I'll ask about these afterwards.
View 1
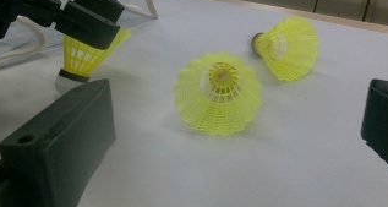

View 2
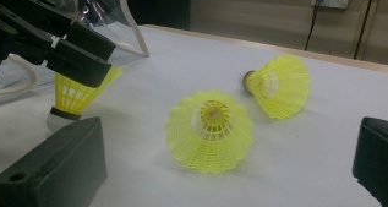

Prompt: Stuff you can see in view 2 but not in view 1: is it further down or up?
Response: Up.

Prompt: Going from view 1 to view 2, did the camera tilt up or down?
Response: Up.

